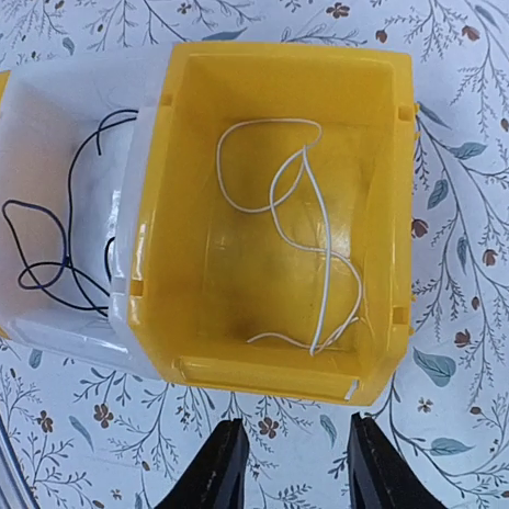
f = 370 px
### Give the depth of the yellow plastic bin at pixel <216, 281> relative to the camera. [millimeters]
229 millimeters

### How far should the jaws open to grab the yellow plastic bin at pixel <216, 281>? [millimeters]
119 millimeters

